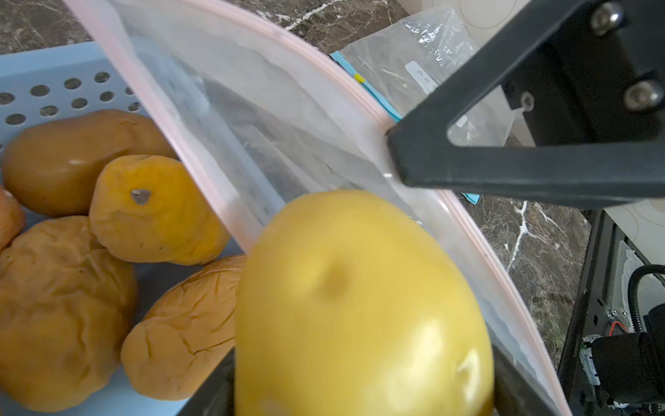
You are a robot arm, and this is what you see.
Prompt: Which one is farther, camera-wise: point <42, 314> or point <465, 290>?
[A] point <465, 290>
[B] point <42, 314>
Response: B

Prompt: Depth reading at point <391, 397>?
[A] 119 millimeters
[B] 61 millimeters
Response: B

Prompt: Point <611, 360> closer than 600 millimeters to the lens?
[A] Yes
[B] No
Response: A

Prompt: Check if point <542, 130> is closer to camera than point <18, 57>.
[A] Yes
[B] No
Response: A

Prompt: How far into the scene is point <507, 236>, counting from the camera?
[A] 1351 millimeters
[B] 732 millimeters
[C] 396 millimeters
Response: C

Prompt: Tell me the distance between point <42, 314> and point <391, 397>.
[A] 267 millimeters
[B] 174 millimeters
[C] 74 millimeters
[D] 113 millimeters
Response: B

